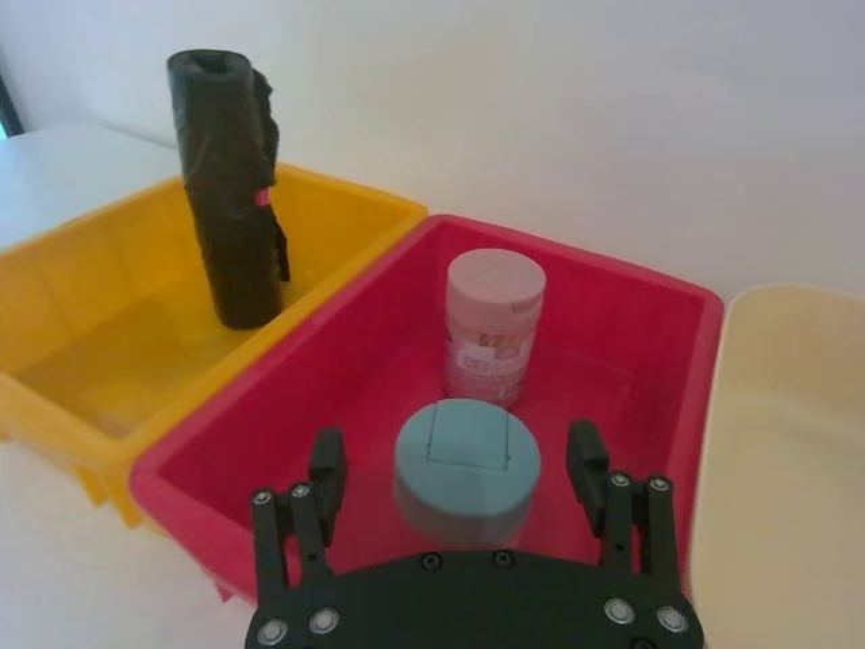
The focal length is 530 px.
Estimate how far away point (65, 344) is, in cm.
33.0
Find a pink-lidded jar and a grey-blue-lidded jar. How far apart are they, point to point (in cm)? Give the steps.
Pink-lidded jar: at (493, 300), depth ≈ 25.4 cm
Grey-blue-lidded jar: at (466, 459), depth ≈ 17.8 cm
Gap in the image plane ≈ 5.9 cm
Depth gap = 25.4 - 17.8 = 7.6 cm
Straight-line distance = √(gap in the image plane² + depth gap²) = √(5.9² + 7.6²) = 9.6 cm
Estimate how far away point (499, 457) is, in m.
0.179
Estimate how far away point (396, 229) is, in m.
0.327
